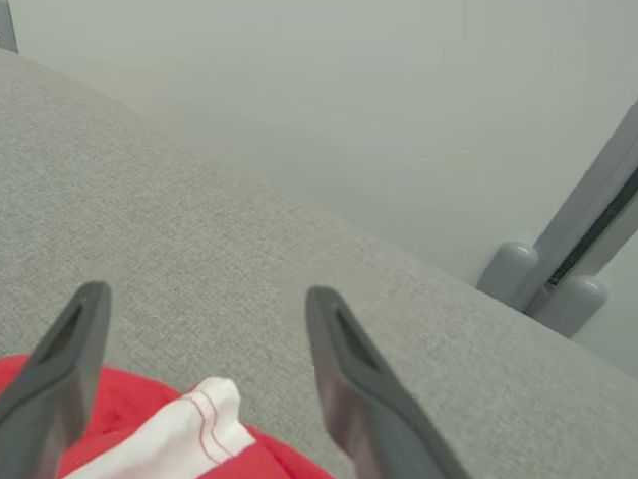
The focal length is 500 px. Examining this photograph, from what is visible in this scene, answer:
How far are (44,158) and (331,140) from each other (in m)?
0.383

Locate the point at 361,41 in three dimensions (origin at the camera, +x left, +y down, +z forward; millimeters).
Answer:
(-42, -211, 563)

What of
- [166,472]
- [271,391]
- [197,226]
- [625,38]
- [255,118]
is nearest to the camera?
[166,472]

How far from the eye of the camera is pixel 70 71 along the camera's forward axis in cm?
85.4

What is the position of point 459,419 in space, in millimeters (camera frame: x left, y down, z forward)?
(-64, 83, 243)

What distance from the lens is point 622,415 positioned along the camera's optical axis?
283mm

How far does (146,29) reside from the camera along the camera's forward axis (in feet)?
2.334

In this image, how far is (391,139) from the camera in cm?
59.8

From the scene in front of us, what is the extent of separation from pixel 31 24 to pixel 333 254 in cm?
85.2

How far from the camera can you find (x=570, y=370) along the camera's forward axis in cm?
30.1

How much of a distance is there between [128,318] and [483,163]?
1.421 feet

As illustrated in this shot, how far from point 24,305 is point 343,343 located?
0.199 m

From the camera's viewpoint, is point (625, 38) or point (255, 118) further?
point (255, 118)

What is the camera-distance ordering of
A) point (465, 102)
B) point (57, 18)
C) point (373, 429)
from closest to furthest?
point (373, 429) < point (465, 102) < point (57, 18)

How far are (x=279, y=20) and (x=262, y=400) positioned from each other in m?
0.502

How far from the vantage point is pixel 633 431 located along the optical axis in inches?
10.78

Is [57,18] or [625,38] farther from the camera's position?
[57,18]

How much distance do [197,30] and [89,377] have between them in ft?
2.200

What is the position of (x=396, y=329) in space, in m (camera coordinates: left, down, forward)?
(-0.040, 0.048, 0.280)

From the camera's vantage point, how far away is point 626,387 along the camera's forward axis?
1.007 feet

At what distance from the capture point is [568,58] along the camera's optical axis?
1.582 feet

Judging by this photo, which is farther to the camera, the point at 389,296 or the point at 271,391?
the point at 389,296

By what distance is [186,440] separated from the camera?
14.9cm
